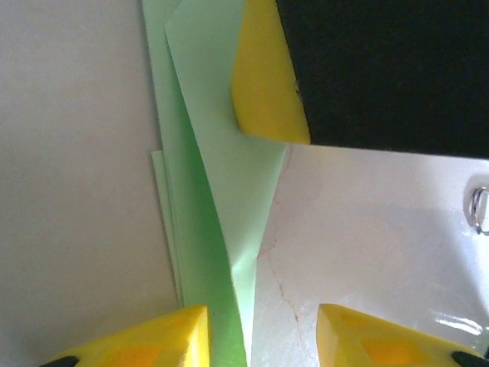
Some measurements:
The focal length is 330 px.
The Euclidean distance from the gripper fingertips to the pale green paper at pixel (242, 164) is five centimetres.
